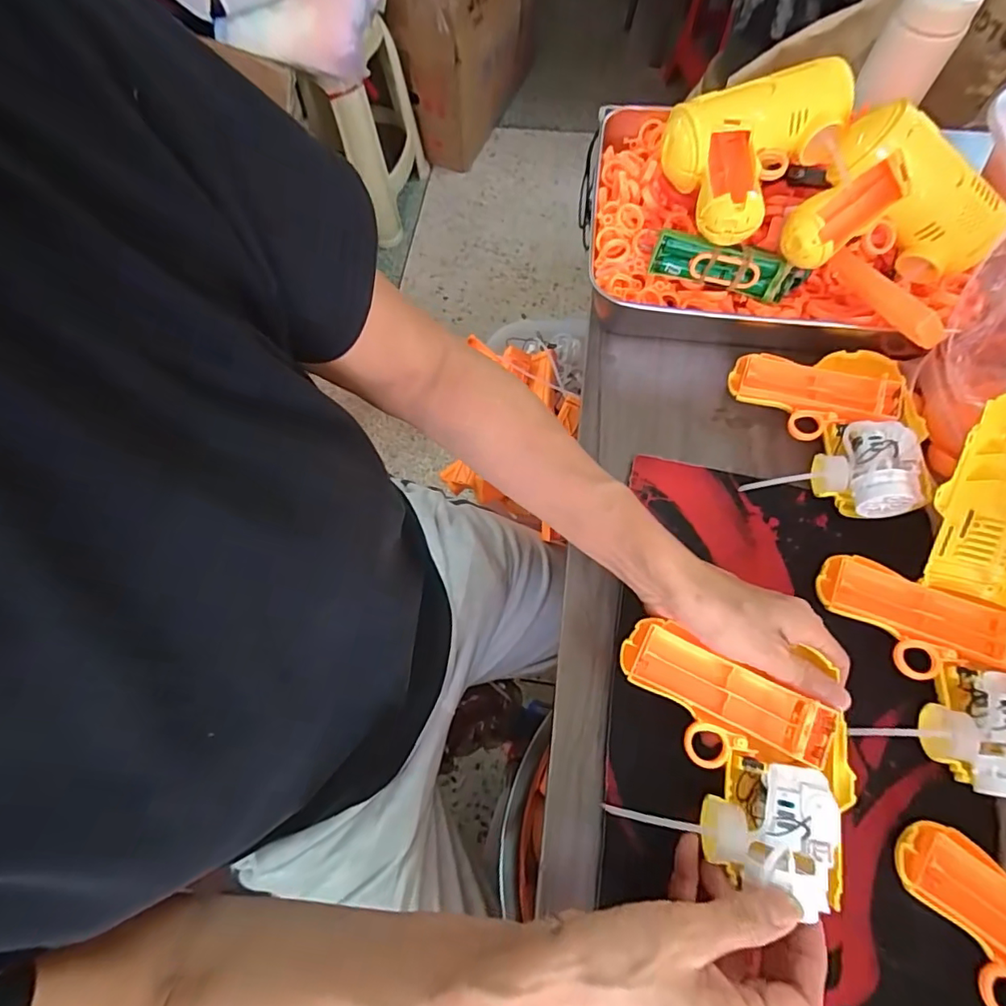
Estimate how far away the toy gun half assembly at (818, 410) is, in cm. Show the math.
Edges: (740, 489), (932, 488)
Actual size ≈ 14.4 cm
Size in pixels = √((932 − 740)² + (489 − 488)²) = 192 px
Focal length ≈ 530 px
Depth = focal length × actual size ÷ size in pixels = 530 × 14.4 ÷ 192 = 39.8 cm
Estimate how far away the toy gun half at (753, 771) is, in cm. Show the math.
Edges: (638, 623), (840, 910)
Actual size ≈ 19.6 cm
Size in pixels = √((840 − 638)² + (910 − 623)²) = 351 px
Depth = focal length × actual size ÷ size in pixels = 530 × 19.6 ÷ 351 = 29.6 cm
